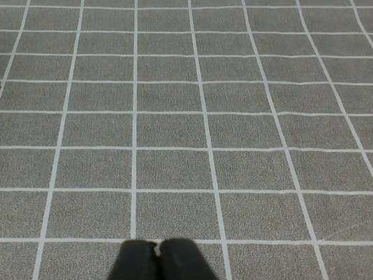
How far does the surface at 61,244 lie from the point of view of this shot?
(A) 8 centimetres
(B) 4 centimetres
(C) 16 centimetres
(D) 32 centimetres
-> D
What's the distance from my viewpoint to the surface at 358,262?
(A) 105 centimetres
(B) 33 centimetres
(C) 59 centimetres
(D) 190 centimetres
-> B
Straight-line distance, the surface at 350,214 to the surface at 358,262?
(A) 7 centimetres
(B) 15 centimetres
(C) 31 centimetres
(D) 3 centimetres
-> D
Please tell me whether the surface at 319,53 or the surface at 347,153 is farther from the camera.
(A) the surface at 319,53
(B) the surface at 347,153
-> A
